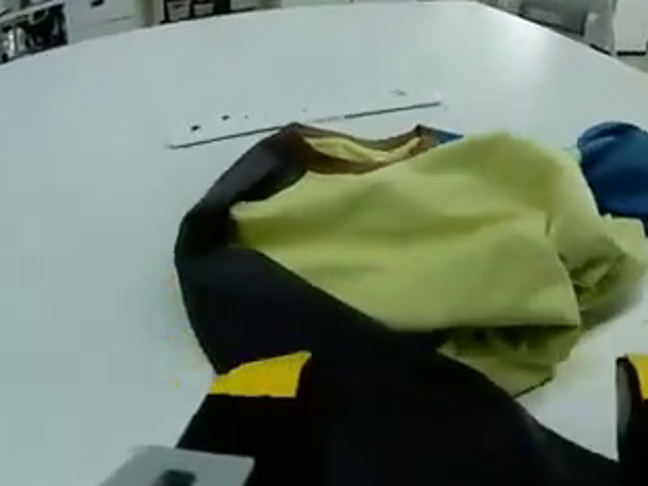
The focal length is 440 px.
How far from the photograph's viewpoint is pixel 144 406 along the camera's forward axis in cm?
20.6

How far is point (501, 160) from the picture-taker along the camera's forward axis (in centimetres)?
23.7

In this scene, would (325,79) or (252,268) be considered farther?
(325,79)

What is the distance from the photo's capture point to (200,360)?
0.227 metres

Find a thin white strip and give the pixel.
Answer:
(310, 119)

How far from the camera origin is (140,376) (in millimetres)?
220

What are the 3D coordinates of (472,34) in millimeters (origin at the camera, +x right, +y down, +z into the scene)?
(249, -371, 684)

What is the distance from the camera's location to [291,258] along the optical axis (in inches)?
10.48

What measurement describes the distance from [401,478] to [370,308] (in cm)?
9.4

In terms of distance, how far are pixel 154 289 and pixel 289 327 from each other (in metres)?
0.113

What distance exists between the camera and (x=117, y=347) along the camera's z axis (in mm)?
234

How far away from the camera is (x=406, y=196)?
0.835 feet

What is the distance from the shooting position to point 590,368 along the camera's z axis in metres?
0.194

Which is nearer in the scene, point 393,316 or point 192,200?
point 393,316

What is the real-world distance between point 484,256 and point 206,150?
0.283m

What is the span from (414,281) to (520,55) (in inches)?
21.46

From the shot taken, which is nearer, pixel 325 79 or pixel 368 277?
pixel 368 277

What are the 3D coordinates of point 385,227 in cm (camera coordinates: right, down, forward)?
(3.6, -0.9, 25.6)

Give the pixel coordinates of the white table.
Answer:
(11, 210)
